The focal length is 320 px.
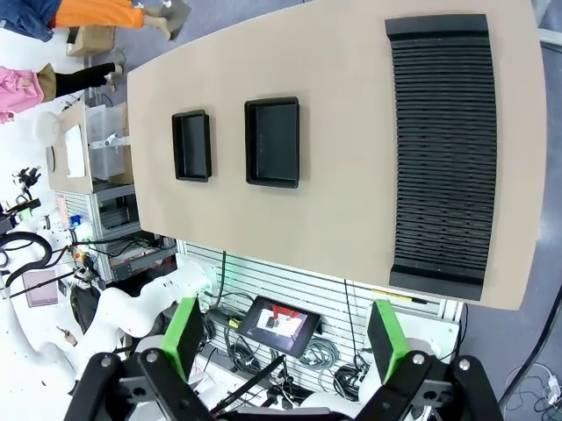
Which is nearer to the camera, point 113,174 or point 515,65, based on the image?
point 515,65

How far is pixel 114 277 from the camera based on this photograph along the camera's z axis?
1.955 metres

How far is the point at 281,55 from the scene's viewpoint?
2.038 feet

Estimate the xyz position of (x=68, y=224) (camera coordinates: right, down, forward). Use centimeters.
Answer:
(-149.1, 2.9, 186.7)

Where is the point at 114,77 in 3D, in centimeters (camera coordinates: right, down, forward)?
(-160.9, -139.2, 255.0)

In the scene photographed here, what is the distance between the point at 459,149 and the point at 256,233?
1.672 feet

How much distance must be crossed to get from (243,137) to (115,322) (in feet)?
2.344

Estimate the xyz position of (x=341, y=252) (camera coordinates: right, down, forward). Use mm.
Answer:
(132, 69, 659)

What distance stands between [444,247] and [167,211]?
82.8cm

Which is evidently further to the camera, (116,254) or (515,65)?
(116,254)

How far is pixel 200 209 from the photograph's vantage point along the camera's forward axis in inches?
35.03

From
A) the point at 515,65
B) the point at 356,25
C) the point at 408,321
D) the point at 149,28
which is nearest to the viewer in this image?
the point at 515,65

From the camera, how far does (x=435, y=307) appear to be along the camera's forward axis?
0.692m

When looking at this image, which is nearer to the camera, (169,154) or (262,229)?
(262,229)

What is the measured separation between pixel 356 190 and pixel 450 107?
9.67 inches

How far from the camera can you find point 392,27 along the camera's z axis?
43.5 cm

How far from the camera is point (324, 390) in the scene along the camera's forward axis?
968 mm

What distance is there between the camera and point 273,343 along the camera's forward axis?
890 mm

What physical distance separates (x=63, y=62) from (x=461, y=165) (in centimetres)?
387.2

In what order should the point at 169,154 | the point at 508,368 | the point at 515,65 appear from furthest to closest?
the point at 508,368
the point at 169,154
the point at 515,65

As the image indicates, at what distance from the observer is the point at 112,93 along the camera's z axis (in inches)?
104.43

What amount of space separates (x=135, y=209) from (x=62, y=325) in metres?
1.634

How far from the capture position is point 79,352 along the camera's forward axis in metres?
0.795
